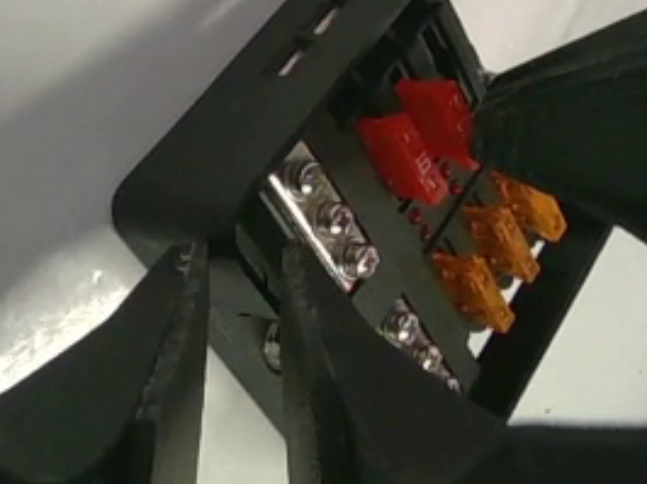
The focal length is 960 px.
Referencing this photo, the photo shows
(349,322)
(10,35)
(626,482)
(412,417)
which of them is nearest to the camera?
(626,482)

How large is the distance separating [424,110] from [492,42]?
75 mm

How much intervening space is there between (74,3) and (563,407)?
19.1 centimetres

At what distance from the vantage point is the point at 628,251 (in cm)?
30.4

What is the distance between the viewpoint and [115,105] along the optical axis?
0.162 metres

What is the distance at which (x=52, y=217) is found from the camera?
156 millimetres

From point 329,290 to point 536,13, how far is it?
0.156 m

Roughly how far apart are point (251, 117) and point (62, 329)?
48mm

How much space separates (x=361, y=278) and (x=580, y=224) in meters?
0.068

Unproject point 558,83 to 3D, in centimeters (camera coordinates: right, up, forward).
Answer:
(3.8, 2.6, 15.5)

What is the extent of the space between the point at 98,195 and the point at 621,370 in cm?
20.2

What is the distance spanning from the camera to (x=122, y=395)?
0.286ft

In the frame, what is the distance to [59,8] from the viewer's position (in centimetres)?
15.1

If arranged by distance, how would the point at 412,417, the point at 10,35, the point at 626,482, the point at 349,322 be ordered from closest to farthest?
the point at 626,482
the point at 412,417
the point at 349,322
the point at 10,35

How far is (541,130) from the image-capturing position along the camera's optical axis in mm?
161

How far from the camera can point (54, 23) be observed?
0.495ft

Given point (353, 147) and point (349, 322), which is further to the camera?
point (353, 147)

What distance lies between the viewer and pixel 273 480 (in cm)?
20.1

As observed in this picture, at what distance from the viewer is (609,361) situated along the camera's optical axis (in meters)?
0.301

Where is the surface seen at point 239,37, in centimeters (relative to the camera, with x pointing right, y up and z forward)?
(-1.6, 3.9, 17.9)

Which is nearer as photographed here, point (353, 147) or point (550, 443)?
point (550, 443)

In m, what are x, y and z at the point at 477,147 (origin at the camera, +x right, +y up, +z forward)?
(0.027, 0.017, 0.172)

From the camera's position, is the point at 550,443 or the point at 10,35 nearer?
the point at 550,443
